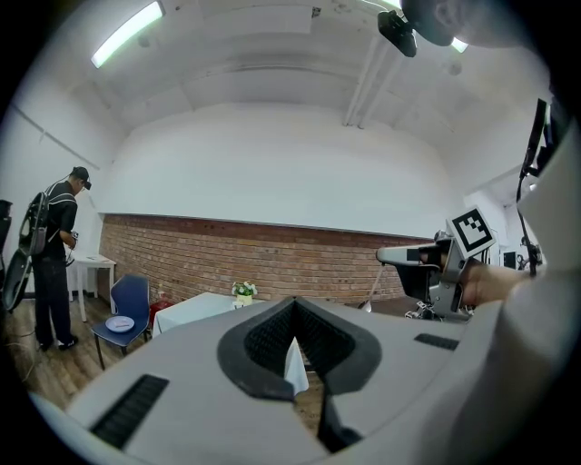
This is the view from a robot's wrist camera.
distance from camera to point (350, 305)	43.3 in
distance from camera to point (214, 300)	37.9 in
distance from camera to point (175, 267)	44.3 in
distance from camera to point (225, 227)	48.0 in
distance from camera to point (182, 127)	50.0 in
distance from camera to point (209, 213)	43.1 in
